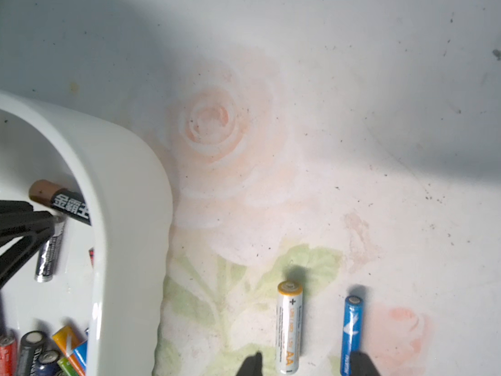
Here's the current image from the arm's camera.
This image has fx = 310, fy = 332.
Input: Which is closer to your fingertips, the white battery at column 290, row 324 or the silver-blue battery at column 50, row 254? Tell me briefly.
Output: The white battery.
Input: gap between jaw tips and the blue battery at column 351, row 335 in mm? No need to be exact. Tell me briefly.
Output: Estimated at 82 millimetres.
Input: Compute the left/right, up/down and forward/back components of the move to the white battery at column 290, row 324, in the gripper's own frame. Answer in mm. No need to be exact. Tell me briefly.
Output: Move 4 millimetres left, 51 millimetres down and 58 millimetres forward.
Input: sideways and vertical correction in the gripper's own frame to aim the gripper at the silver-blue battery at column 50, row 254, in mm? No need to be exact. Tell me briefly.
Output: The gripper should go 168 millimetres left and 41 millimetres down.
